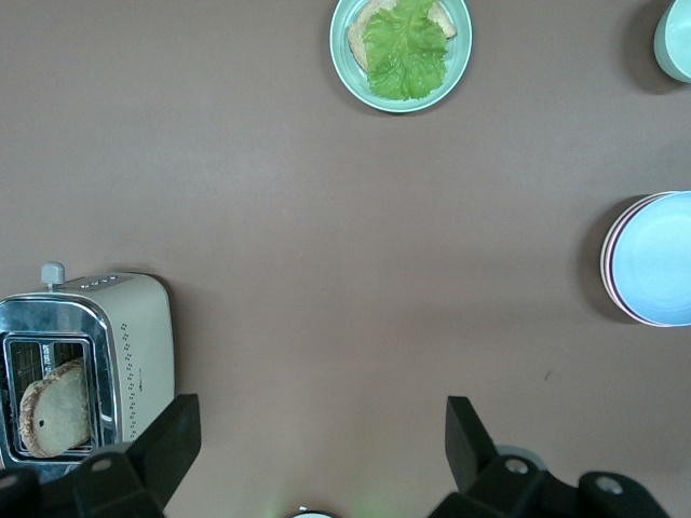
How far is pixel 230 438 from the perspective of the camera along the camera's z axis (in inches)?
27.31

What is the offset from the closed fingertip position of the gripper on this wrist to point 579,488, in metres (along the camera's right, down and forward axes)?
(0.066, -0.008, -0.064)

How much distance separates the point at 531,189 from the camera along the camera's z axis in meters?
0.631

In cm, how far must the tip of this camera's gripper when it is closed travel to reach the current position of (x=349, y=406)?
54.6

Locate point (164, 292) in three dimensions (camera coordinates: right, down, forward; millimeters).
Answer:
(-283, 45, 640)

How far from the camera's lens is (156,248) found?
650mm

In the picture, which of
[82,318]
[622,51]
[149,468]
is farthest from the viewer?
[622,51]

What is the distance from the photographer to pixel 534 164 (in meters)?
0.626

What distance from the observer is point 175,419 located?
133mm

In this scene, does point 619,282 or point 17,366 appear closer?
point 17,366

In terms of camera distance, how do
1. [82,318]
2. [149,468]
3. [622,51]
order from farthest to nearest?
1. [622,51]
2. [82,318]
3. [149,468]

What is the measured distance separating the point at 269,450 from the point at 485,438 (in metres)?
0.655

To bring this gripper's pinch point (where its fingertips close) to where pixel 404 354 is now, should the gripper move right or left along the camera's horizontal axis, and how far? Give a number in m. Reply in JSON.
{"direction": "right", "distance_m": 0.099}

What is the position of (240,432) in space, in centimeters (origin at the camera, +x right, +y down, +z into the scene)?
(-18.0, 28.0, 69.1)

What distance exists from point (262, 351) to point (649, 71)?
0.716 m

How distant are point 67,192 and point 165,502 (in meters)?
0.664

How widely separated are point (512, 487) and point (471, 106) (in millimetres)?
607

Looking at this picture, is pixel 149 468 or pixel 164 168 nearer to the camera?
pixel 149 468

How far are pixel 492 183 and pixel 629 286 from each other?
0.259m

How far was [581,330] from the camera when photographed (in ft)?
2.169

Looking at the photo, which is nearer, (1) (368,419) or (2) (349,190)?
(2) (349,190)

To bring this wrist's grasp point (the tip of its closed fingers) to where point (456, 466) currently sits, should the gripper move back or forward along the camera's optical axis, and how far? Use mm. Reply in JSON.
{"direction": "back", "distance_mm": 29}

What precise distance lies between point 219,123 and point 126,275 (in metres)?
0.267

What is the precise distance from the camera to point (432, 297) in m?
0.655

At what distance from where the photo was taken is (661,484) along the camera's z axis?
69.7 centimetres

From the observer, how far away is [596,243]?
64.1 cm

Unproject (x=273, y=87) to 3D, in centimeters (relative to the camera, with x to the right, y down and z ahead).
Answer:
(-11.1, -25.9, 61.4)
